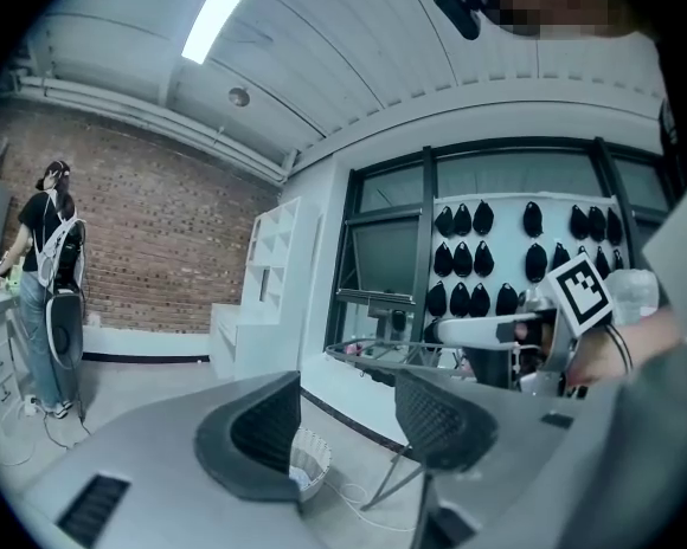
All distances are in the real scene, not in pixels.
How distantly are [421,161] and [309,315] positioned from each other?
1.951 metres

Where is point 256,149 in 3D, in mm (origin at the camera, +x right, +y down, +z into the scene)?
(-1244, -1795, 2136)

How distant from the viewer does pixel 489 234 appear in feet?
3.694

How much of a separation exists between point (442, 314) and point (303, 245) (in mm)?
1317

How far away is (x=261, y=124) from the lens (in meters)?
1.710

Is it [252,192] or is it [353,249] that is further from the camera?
[252,192]

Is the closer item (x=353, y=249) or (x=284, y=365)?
(x=284, y=365)

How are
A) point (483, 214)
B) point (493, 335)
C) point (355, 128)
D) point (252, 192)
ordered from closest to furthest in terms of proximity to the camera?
point (493, 335), point (483, 214), point (355, 128), point (252, 192)

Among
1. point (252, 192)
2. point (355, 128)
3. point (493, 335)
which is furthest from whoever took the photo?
point (252, 192)

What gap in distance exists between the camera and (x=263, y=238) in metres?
1.934

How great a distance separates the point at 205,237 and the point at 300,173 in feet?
5.048

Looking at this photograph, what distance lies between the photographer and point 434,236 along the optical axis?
4.616 ft

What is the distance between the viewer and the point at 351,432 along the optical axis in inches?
43.33

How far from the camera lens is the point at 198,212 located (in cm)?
173.4

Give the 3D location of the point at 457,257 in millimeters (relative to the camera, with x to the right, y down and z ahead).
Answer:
(860, -135, 1210)

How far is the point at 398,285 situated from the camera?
5.705ft

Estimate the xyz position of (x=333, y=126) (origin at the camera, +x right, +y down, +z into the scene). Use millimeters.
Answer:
(-122, -1709, 1725)

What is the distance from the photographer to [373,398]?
1.154m

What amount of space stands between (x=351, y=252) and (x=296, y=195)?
1119 mm

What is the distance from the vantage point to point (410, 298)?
4.523 ft

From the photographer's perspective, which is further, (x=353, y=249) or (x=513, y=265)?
(x=353, y=249)

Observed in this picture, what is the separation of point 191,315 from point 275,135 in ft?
8.009

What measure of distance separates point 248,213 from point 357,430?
2721 mm
